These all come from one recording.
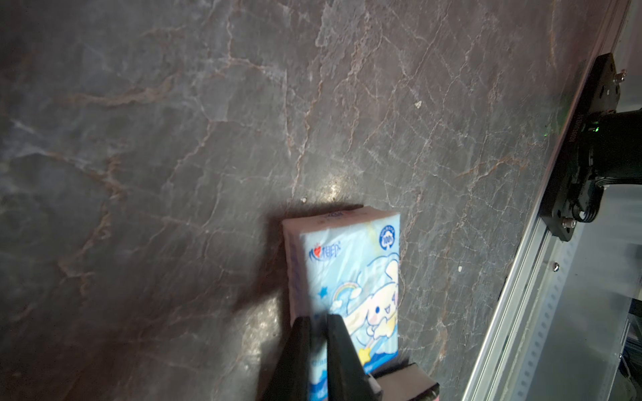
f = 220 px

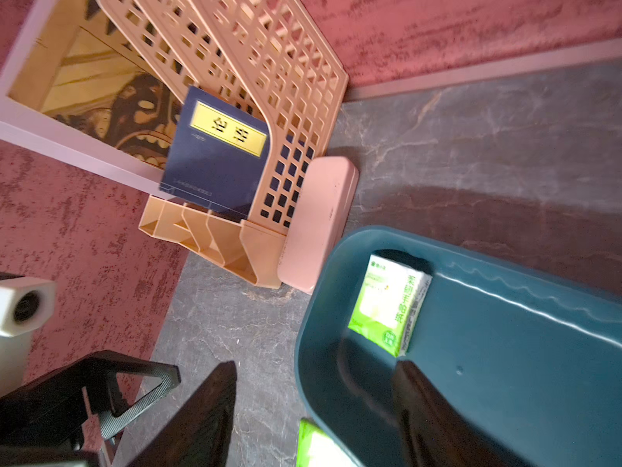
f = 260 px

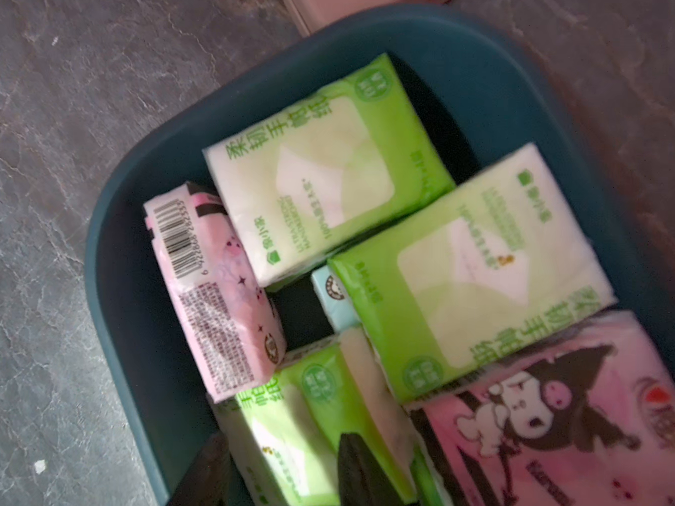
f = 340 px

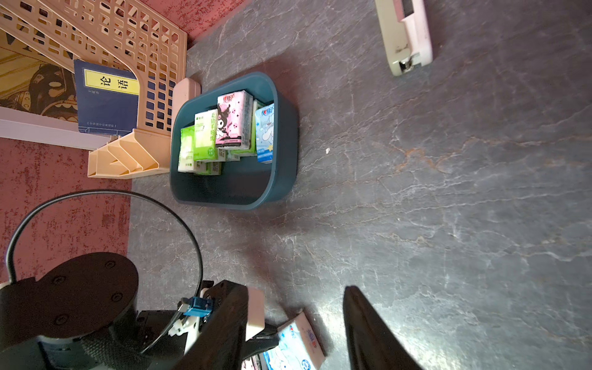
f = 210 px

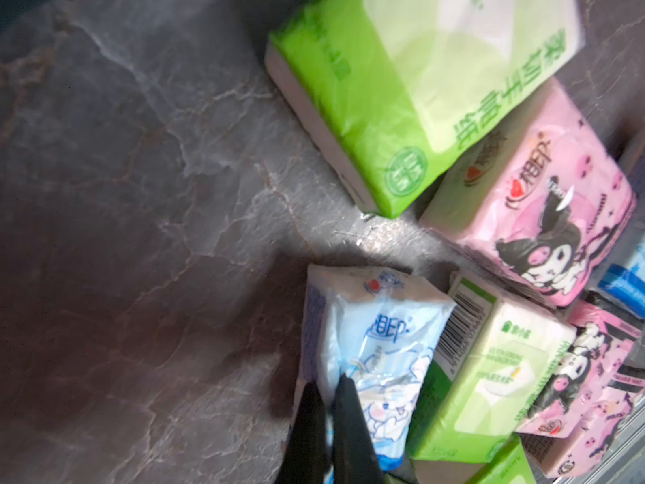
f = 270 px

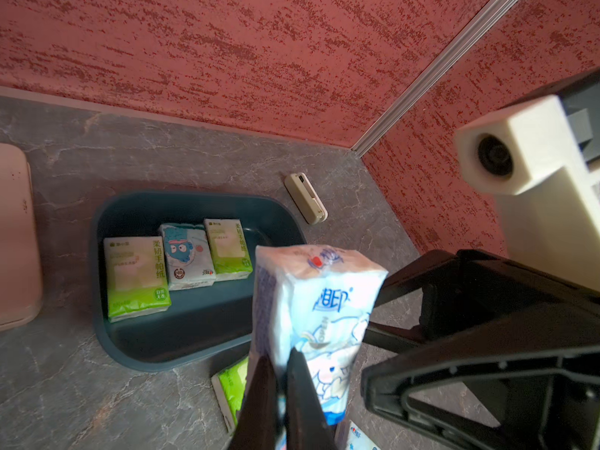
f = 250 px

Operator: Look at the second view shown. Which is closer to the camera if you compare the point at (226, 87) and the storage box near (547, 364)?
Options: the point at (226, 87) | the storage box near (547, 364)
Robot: the storage box near (547, 364)
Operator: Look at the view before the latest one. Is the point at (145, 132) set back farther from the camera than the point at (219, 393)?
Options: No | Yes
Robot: No
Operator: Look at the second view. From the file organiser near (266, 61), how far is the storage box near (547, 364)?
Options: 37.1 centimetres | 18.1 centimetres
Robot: 37.1 centimetres
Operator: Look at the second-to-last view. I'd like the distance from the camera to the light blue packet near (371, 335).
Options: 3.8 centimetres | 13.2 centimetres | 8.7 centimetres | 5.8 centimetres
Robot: 8.7 centimetres
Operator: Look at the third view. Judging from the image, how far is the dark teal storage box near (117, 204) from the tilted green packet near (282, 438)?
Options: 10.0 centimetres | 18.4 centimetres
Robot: 10.0 centimetres
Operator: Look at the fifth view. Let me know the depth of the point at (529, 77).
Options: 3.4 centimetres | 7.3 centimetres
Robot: 7.3 centimetres
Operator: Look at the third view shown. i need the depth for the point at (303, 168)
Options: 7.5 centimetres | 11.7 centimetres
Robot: 11.7 centimetres
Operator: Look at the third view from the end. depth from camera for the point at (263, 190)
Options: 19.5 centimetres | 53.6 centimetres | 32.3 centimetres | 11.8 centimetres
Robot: 32.3 centimetres
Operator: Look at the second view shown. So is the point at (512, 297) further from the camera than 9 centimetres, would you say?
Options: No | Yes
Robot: Yes
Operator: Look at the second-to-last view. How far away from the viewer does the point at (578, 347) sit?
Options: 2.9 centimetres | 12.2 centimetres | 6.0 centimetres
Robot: 12.2 centimetres
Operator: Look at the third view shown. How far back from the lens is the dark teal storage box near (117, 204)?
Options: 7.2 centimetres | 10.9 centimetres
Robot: 10.9 centimetres
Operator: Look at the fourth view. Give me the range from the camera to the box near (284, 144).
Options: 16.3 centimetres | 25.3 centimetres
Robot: 25.3 centimetres
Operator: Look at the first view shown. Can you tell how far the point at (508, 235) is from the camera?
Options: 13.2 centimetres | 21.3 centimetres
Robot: 21.3 centimetres
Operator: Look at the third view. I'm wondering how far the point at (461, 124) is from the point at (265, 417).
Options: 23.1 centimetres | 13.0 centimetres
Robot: 13.0 centimetres
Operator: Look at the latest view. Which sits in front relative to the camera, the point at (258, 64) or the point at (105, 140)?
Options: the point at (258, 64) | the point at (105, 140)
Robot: the point at (105, 140)
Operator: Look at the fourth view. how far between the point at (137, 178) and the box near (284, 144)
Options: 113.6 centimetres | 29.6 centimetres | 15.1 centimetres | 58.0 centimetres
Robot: 58.0 centimetres
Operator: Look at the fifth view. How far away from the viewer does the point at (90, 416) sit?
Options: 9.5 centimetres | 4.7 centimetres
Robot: 9.5 centimetres
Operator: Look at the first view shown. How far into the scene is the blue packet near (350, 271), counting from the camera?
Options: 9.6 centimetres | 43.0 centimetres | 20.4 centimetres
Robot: 9.6 centimetres
